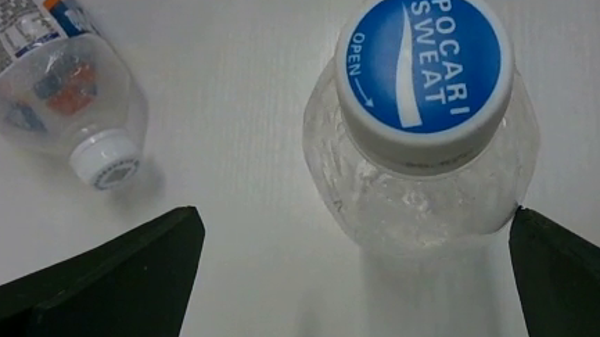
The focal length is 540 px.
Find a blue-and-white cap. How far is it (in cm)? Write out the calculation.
Position in the image: (423, 56)
Endpoints: (336, 77), (513, 77)
Span in pixels = 513 - 336 = 177 px
Real span: about 2.9 cm
Distance = focal length * real span / span in pixels = 540 * 2.9 / 177 = 8.8 cm
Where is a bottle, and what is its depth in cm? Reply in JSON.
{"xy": [29, 58], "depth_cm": 25.2}
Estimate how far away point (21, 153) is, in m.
0.309
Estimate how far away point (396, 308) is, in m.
0.282
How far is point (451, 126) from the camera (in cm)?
8.6
